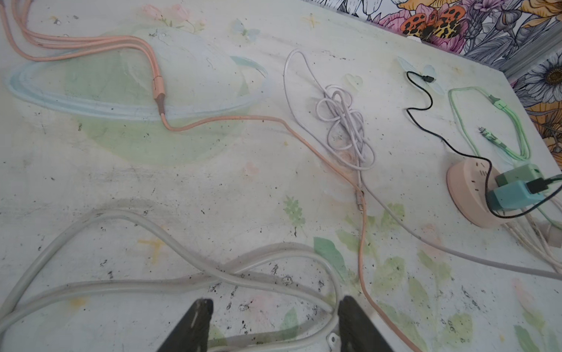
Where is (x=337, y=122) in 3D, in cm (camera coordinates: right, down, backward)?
(8.2, -7.4, -36.5)

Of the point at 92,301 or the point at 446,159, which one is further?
the point at 446,159

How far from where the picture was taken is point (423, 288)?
12.07 inches

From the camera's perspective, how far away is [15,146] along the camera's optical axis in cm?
21.2

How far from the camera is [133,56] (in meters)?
0.290

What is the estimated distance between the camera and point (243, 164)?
28.6 cm

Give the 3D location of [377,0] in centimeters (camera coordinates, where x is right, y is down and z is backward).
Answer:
(20.5, -34.9, -53.1)

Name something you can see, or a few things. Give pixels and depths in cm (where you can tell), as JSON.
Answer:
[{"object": "white tangled cable", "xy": [345, 125]}, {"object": "round pink socket hub", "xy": [476, 194], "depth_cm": 36.9}, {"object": "pink three-headed cable", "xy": [155, 90]}]

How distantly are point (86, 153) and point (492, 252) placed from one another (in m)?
0.529

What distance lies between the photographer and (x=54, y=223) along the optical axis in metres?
0.201

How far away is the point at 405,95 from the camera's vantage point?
0.465 metres

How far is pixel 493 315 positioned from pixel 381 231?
0.580ft

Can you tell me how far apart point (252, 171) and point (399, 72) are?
381mm

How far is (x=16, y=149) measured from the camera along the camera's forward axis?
0.693ft

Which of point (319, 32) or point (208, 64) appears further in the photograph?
point (319, 32)

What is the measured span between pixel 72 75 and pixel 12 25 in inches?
3.20

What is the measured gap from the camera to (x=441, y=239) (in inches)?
13.75
